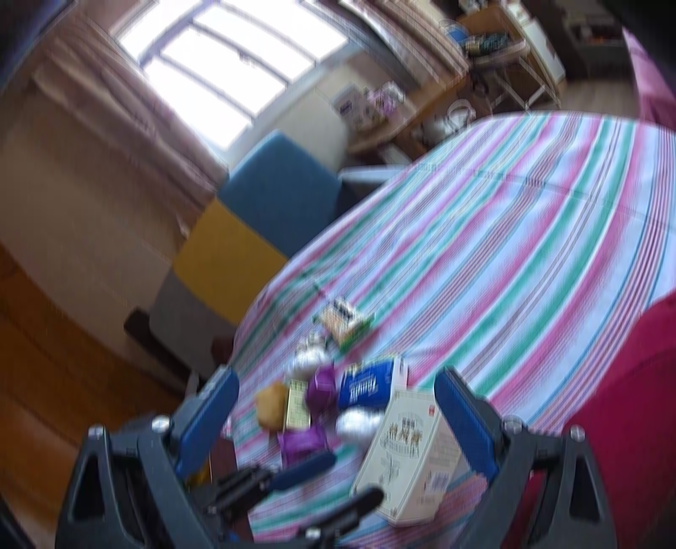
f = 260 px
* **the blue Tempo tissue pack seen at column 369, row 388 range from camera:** 245 mm
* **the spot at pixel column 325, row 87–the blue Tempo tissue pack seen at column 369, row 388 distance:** 1436 mm
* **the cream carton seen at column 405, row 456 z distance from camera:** 145 mm
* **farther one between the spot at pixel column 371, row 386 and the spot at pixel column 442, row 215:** the spot at pixel column 442, row 215
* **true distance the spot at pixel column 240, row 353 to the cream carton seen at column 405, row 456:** 515 mm
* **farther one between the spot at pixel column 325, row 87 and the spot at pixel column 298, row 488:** the spot at pixel column 325, row 87
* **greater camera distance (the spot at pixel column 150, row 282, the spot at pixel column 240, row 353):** the spot at pixel column 150, row 282
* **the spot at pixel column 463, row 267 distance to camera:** 277 mm
